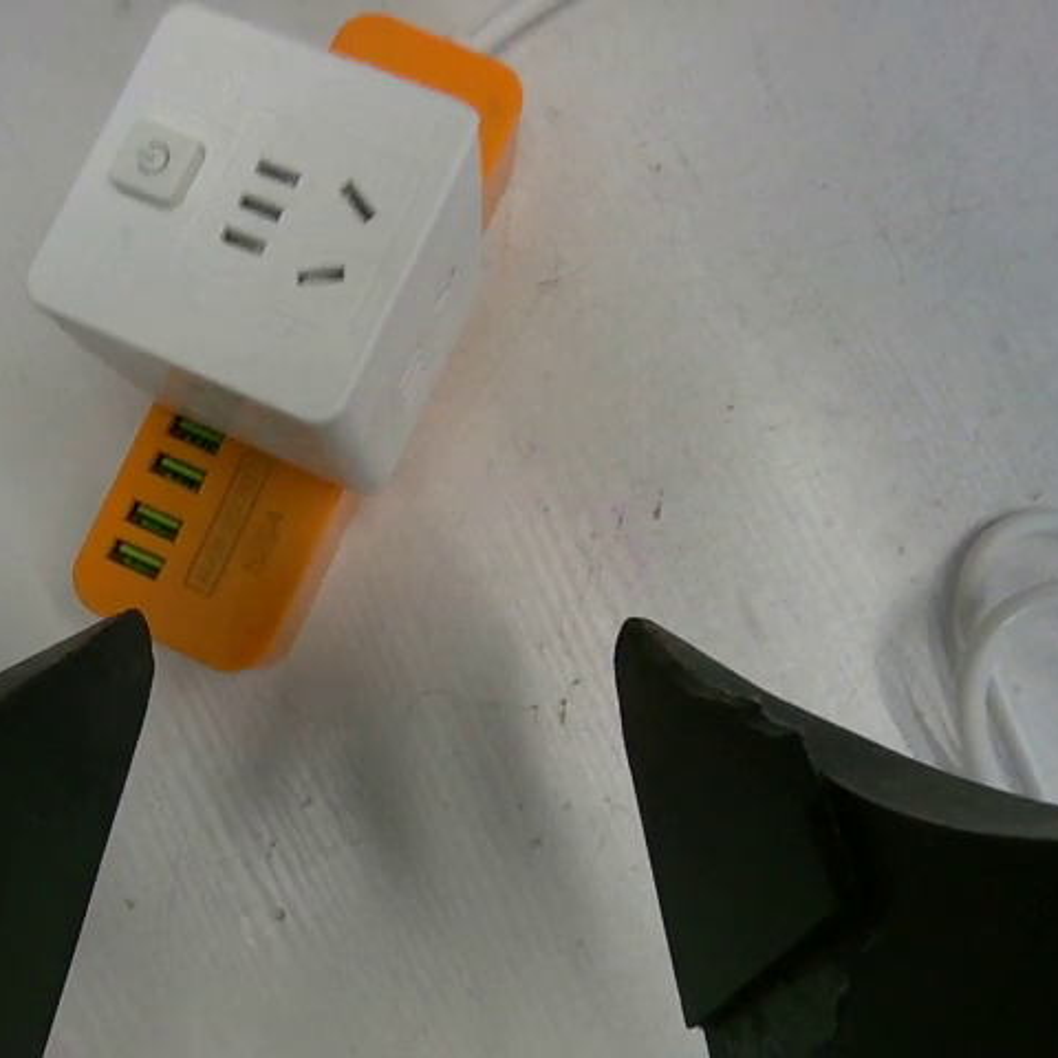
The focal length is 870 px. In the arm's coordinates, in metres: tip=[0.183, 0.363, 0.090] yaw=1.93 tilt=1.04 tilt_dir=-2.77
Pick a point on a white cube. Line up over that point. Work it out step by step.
White cube: pixel (263, 232)
Spot straight below the gripper: (394, 650)
Offset right in the picture ~ -0.019 m
Offset up in the picture ~ 0.064 m
Picture right, in the arm's axes = (cos(yaw), sin(yaw)) = (cos(1.93), sin(1.93)) = (-0.352, 0.936)
Picture up, in the arm's axes = (-sin(yaw), cos(yaw)) = (-0.936, -0.352)
Move = offset right * picture right + offset up * picture up = -0.019 * (-0.352, 0.936) + 0.064 * (-0.936, -0.352) = (-0.053, -0.040) m
Target = tip + move = (0.183, 0.363) + (-0.053, -0.040) = (0.130, 0.323) m
Length of the move = sqrt((-0.053)**2 + (-0.040)**2) = 0.066 m
Lined up before the move (within 0.02 m)? 0.066 >= 0.02, so no
